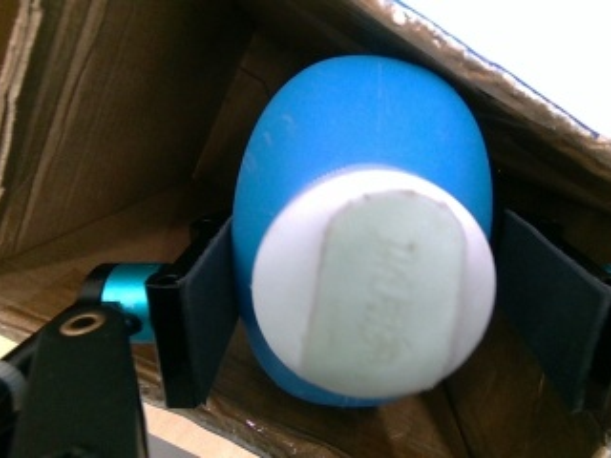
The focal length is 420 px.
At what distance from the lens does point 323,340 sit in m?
0.067

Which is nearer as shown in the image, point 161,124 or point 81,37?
point 81,37

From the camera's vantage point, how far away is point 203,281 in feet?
0.258

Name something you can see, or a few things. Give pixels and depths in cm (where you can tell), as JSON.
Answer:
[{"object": "blue plastic bottle", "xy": [363, 182]}, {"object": "white flip cap", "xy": [379, 281], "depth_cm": 6.4}]

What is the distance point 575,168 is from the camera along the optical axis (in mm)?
92

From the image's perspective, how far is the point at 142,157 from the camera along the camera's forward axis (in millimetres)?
168

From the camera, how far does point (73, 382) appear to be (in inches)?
2.28

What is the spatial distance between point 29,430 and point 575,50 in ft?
0.848

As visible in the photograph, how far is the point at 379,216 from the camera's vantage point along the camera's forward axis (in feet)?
0.202

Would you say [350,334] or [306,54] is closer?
[350,334]

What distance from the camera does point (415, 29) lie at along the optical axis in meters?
0.073

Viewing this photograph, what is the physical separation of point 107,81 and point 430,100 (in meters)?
0.087

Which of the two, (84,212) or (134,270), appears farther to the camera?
(84,212)

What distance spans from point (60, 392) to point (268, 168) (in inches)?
1.95

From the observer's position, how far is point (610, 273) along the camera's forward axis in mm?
72

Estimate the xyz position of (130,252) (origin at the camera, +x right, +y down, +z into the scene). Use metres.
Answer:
(-0.061, 0.008, 0.150)

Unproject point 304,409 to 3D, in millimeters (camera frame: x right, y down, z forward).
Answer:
(0, 52, 120)

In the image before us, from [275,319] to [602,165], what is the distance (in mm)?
71
